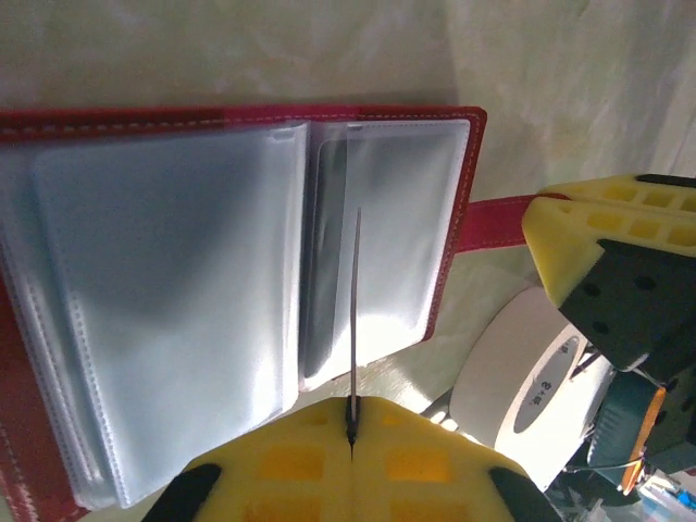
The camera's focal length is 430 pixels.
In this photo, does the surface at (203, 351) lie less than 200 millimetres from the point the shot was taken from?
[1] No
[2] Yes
[2] Yes

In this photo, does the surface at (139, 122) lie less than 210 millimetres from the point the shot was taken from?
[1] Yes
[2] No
[1] Yes

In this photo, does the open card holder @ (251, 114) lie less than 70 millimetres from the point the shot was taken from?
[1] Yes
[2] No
[2] No

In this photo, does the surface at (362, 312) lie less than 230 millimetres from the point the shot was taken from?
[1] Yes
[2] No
[1] Yes

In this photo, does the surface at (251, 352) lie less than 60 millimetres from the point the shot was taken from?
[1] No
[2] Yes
[1] No

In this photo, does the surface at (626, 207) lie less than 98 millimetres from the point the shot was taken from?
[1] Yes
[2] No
[2] No

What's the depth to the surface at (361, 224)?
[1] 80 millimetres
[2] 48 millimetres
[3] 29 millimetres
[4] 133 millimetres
[4] 133 millimetres

